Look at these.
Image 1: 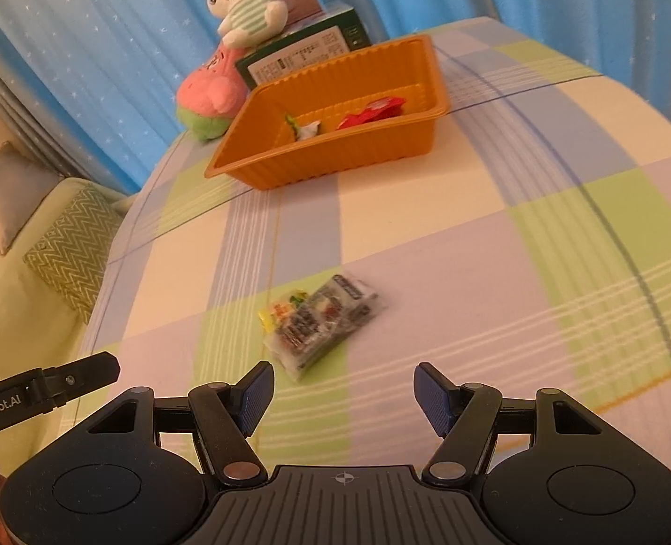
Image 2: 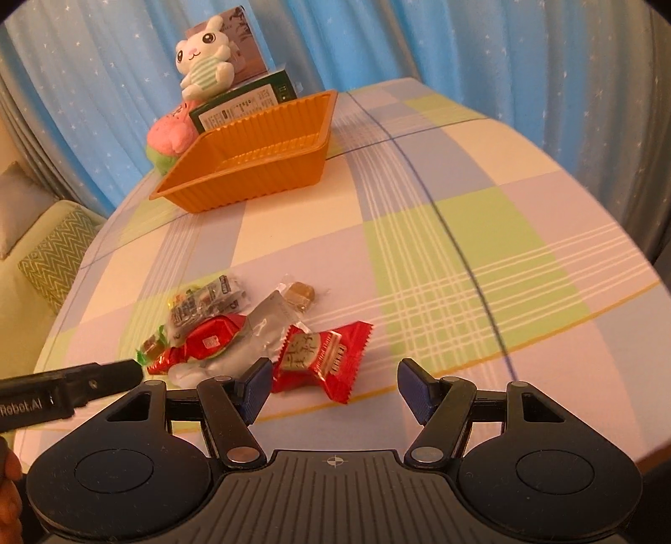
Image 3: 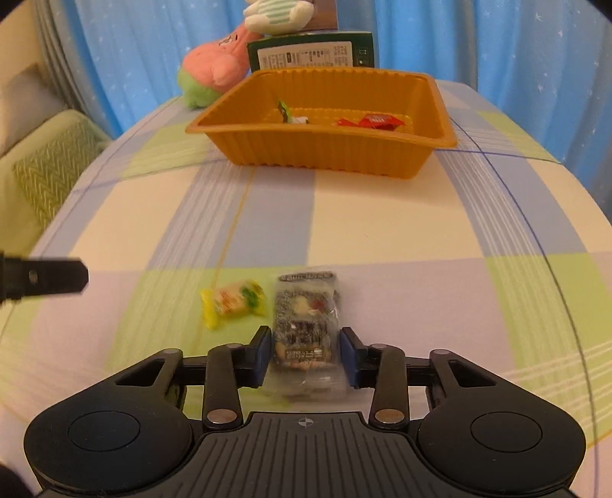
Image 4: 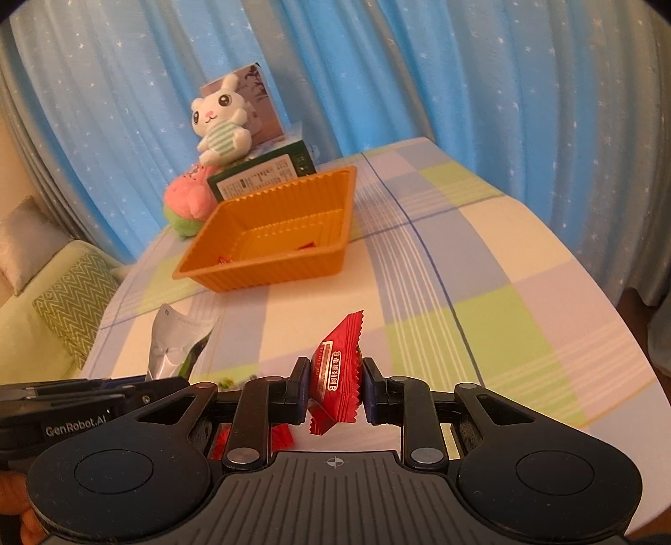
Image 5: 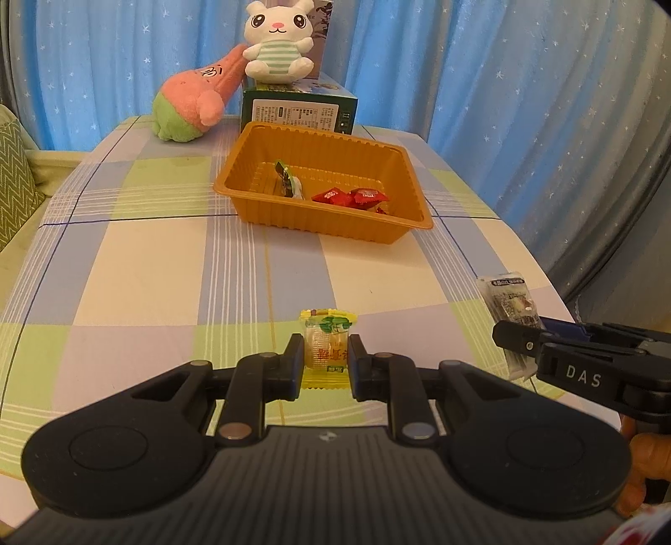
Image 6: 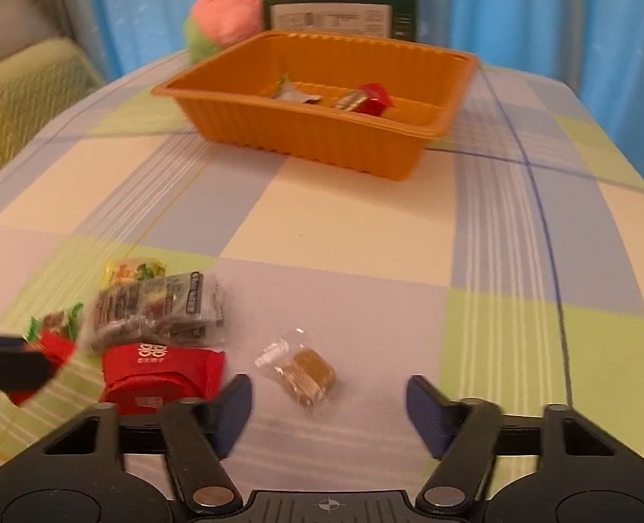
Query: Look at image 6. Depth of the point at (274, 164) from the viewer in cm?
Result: Depth: 33.3cm.
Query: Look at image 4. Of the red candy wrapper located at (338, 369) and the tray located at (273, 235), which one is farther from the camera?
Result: That would be the tray.
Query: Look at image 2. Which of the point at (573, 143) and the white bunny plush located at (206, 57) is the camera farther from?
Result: That's the point at (573, 143).
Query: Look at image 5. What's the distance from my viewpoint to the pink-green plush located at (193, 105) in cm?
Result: Close to 48.4cm.
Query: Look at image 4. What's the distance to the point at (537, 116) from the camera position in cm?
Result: It's roughly 63.0cm from the lens.
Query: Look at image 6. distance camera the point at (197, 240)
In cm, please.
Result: Around 26.5cm.
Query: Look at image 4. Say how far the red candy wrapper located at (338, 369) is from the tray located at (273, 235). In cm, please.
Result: Just about 45.0cm.
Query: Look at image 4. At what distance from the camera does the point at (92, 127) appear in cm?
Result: Depth: 85.4cm.
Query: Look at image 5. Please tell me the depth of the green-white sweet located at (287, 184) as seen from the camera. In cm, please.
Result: The depth is 43.6cm.
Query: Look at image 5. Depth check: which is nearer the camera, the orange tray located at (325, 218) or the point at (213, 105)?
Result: The closer one is the orange tray located at (325, 218).
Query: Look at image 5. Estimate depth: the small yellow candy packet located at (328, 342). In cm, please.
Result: That's 15.0cm.
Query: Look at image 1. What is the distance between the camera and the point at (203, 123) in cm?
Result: Maybe 57.7cm.
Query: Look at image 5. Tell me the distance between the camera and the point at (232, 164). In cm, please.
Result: Maybe 38.1cm.
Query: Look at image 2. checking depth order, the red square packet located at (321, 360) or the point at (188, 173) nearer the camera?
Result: Going with the red square packet located at (321, 360).
